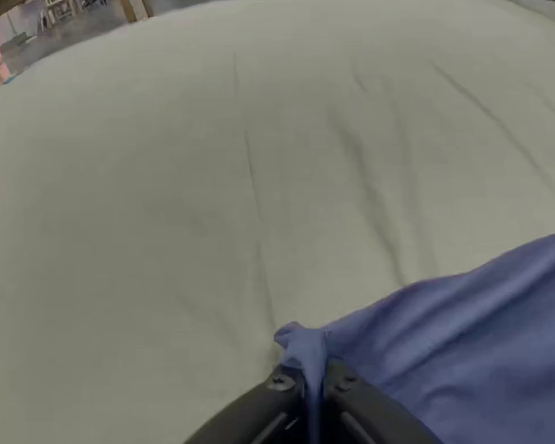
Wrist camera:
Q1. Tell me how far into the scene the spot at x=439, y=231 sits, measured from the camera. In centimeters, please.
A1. 16.4 centimeters.

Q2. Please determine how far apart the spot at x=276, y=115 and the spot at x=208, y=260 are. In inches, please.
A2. 5.6 inches.

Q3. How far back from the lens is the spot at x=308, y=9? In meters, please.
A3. 0.487 meters.

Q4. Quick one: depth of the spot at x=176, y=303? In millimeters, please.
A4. 160 millimeters.

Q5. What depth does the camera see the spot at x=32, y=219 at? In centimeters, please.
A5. 22.6 centimeters.

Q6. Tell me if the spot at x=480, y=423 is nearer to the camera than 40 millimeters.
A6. No.

